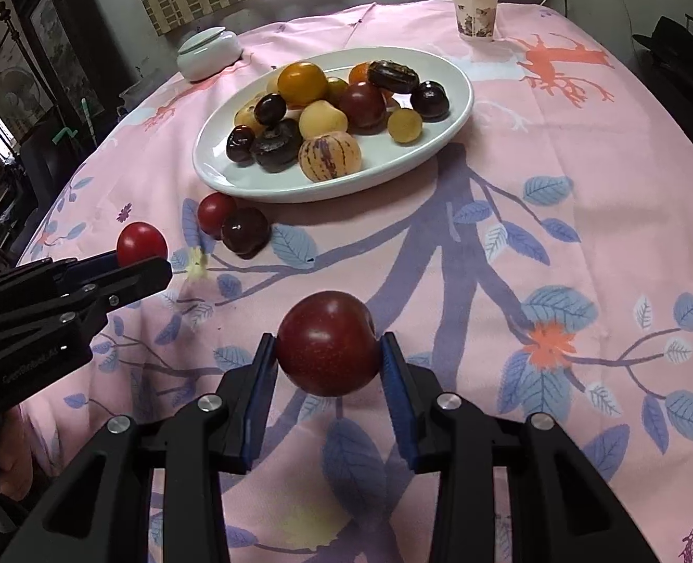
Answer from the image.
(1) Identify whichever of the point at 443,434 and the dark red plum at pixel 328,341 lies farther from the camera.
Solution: the dark red plum at pixel 328,341
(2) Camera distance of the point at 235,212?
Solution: ~20.5 cm
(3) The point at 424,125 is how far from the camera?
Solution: ~23.5 cm
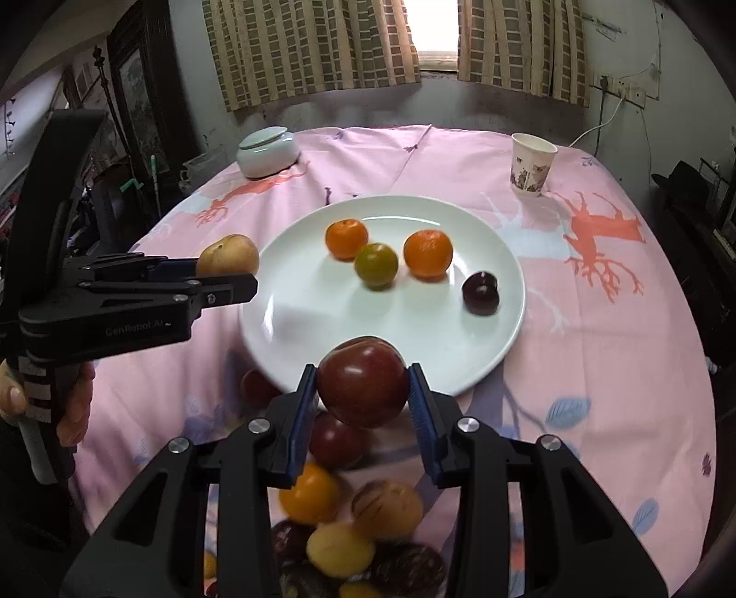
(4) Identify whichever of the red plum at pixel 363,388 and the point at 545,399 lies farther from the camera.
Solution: the point at 545,399
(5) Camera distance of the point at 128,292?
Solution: ~9.5 cm
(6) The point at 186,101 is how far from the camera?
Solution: ~107.9 cm
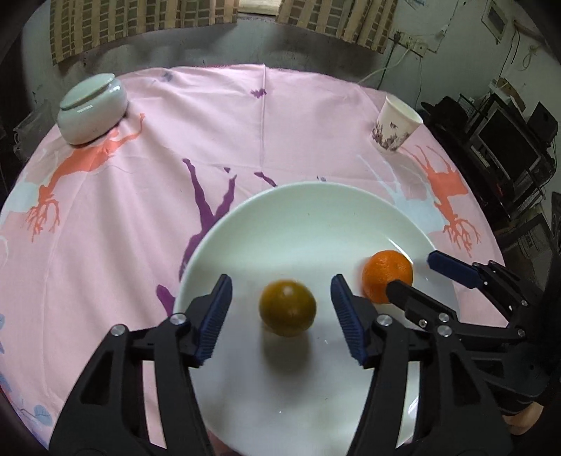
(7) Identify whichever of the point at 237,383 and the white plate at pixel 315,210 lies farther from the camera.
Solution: the white plate at pixel 315,210
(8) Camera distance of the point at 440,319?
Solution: ~8.0 cm
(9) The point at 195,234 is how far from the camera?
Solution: ~18.4 cm
